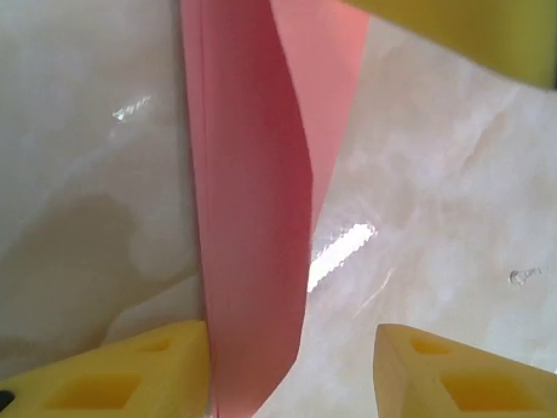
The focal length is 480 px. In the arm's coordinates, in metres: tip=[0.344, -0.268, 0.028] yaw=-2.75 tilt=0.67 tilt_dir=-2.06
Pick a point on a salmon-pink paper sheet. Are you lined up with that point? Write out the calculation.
Salmon-pink paper sheet: pixel (239, 45)
Where the gripper would land, going straight down: (266, 327)
Gap right in the picture ≈ -0.008 m
Gap up in the picture ≈ 0.059 m
Picture right, in the arm's axes = (cos(yaw), sin(yaw)) = (cos(-2.75), sin(-2.75)) = (-0.924, -0.382)
Picture up, in the arm's axes = (-sin(yaw), cos(yaw)) = (0.382, -0.924)
Move = gap right · picture right + gap up · picture up = -0.008 · (-0.924, -0.382) + 0.059 · (0.382, -0.924) = (0.030, -0.051) m
New position = tip + move = (0.344, -0.268) + (0.030, -0.051) = (0.374, -0.319) m
Length of the move = √(0.030² + (-0.051)²) = 0.059 m
Lined up (within 0.02 m)? 0.059 ≥ 0.02, so no
